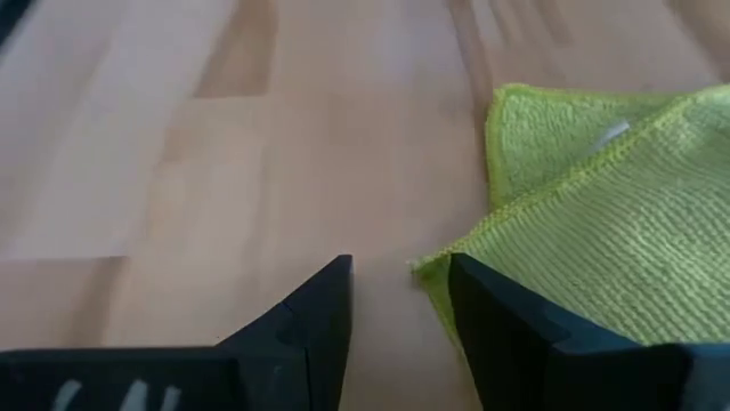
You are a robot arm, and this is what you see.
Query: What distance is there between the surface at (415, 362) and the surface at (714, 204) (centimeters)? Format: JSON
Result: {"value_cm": 10.3}
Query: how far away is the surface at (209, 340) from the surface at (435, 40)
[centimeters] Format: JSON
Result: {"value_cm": 14.7}
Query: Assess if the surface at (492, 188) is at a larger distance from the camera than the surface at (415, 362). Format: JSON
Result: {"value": true}
